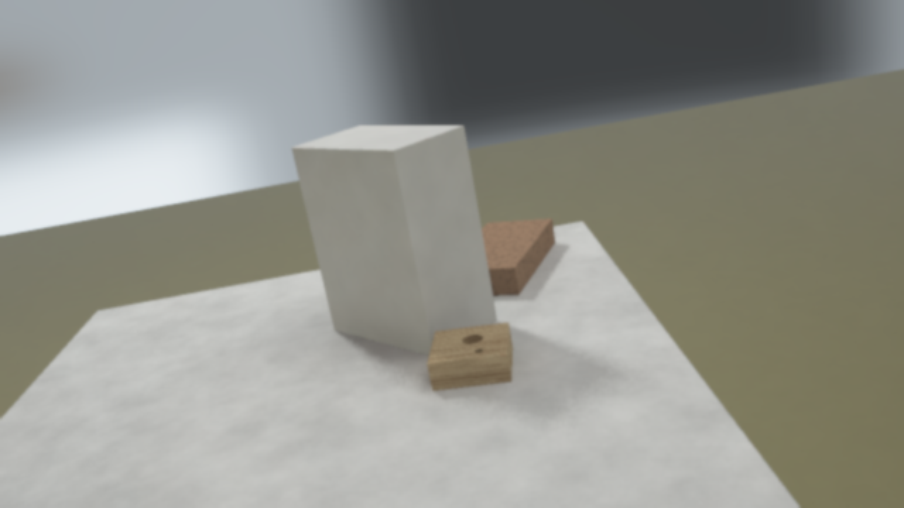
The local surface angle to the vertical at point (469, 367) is 0°.
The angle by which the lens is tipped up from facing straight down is 72°.
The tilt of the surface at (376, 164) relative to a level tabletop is 90°.
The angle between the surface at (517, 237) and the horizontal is 0°.
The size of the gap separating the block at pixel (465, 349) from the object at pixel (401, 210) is 5 mm.
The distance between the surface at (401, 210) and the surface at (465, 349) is 133 mm.
